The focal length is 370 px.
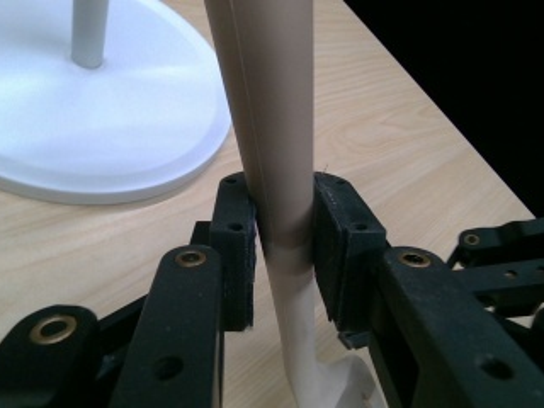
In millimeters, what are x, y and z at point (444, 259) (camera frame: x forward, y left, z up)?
(329, -151, -48)

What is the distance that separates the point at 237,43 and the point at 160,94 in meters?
0.207

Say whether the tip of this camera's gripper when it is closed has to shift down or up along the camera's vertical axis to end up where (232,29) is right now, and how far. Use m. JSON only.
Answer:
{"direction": "up", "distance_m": 0.033}

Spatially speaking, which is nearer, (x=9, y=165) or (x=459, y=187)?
(x=9, y=165)

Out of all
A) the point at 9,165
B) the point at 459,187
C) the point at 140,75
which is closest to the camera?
the point at 9,165

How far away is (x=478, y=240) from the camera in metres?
0.159

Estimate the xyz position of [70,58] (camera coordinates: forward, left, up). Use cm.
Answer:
(23.2, 13.0, 9.4)

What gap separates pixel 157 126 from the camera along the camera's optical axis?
0.238 m

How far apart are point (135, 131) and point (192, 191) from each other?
0.170 ft

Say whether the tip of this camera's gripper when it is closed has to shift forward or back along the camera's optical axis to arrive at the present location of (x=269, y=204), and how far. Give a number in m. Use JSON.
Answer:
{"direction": "back", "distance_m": 0.021}

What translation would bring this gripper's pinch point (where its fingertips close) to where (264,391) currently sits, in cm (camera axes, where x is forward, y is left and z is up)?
(8.2, 0.9, -9.7)

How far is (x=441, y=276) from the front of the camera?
0.235 feet

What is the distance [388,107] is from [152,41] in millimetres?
270

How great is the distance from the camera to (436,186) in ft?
1.269

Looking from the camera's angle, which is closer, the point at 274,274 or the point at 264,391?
the point at 274,274

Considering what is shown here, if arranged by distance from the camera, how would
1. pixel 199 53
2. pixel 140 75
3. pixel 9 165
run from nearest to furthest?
pixel 9 165
pixel 140 75
pixel 199 53

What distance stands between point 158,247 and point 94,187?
0.048m

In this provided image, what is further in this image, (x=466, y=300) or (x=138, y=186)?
(x=138, y=186)

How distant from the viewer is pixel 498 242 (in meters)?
0.156

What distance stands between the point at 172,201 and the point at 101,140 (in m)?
0.055

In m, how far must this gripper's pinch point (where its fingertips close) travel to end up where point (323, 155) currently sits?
0.218

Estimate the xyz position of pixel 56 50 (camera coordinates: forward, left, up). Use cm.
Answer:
(23.0, 13.8, 9.9)

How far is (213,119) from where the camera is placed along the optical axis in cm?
26.5

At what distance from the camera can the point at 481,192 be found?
42.6 centimetres

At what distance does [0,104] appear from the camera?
0.194 meters

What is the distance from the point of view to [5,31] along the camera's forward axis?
0.219 m

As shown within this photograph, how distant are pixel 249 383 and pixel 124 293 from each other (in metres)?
0.080
